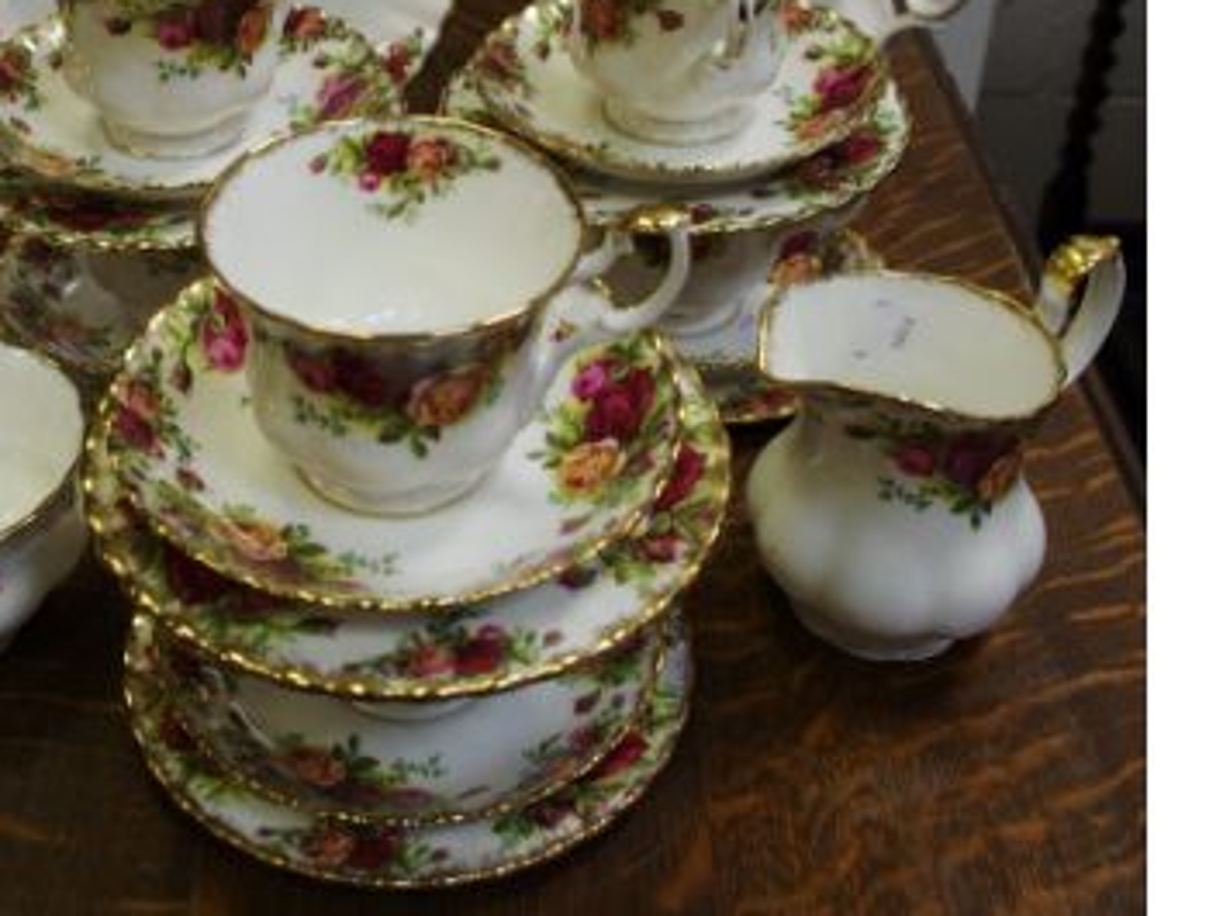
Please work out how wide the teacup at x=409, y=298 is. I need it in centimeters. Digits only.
10.7

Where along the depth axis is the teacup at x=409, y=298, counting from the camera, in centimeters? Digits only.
72.5

